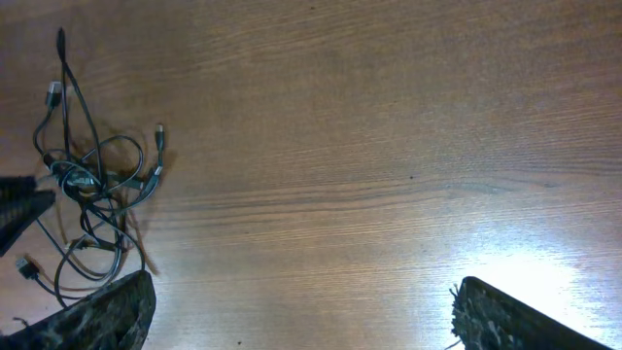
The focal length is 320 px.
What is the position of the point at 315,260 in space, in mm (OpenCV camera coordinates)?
(8, 96, 354)

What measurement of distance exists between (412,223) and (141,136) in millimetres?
320

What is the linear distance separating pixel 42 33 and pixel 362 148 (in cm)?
39.5

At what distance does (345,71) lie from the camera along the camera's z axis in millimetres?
321

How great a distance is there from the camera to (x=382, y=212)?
335 millimetres

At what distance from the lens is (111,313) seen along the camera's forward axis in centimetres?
7.4

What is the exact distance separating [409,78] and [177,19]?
0.835 ft

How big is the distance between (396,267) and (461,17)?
25.9cm

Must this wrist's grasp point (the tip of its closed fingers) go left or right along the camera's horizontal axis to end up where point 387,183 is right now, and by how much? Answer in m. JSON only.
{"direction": "right", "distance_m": 0.083}

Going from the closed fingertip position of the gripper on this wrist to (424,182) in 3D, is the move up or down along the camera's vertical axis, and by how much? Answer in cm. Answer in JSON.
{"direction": "up", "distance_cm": 2.7}

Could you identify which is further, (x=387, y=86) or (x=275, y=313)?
(x=275, y=313)

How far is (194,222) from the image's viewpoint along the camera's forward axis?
0.370 meters

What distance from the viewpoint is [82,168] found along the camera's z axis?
37.4 centimetres

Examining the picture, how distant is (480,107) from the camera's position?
30.7cm

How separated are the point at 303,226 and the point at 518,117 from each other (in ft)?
0.793

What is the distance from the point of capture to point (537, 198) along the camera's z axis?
31.0cm

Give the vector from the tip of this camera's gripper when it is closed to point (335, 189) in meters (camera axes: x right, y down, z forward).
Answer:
(0.030, -0.019, 0.245)

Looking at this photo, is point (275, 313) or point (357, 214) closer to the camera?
point (357, 214)

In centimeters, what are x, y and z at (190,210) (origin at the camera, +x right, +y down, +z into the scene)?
(-13.7, 4.2, 36.9)

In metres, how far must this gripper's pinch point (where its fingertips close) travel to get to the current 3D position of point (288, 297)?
0.293

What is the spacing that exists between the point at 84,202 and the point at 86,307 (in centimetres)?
39.2

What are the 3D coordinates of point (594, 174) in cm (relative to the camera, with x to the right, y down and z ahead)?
(27.4, 0.0, 30.0)

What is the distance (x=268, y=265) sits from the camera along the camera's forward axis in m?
0.364

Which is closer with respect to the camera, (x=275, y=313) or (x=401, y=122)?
(x=401, y=122)

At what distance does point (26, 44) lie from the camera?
0.371m
